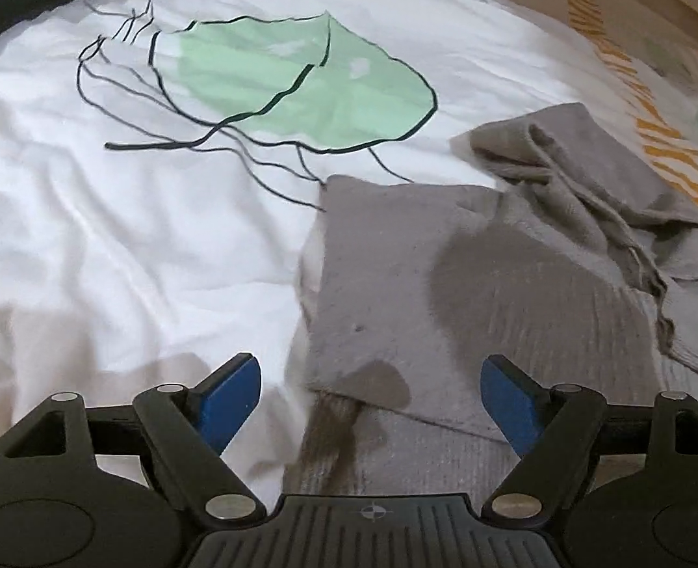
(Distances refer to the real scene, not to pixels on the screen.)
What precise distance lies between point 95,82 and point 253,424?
0.252 metres

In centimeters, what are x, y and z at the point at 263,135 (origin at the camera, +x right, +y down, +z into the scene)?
(-5.5, -9.4, 29.6)

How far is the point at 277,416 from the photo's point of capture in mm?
188

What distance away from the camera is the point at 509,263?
0.252 m

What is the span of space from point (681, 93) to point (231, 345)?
0.906 metres

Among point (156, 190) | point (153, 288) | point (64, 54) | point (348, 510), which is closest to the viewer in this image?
point (348, 510)

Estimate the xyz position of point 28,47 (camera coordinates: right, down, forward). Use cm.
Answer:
(-25.4, -17.9, 28.4)

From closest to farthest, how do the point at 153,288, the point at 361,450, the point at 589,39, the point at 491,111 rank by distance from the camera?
the point at 361,450 → the point at 153,288 → the point at 491,111 → the point at 589,39

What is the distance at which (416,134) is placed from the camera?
0.347 metres

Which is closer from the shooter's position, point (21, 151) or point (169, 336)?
point (169, 336)

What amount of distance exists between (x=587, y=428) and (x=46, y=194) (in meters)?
0.257

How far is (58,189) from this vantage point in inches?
8.75

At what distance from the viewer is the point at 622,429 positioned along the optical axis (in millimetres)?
84

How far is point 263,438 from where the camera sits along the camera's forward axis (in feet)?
0.594

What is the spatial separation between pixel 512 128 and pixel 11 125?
0.332m

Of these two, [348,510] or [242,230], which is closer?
[348,510]

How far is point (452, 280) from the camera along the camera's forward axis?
0.234 metres

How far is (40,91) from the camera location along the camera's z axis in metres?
0.259

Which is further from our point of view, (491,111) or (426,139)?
(491,111)

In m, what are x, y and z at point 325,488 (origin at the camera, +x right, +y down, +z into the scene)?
(-0.009, 0.075, 0.166)

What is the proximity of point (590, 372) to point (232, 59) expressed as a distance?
334 mm

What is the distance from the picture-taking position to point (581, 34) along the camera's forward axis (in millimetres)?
698

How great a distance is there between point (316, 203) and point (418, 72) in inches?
9.22
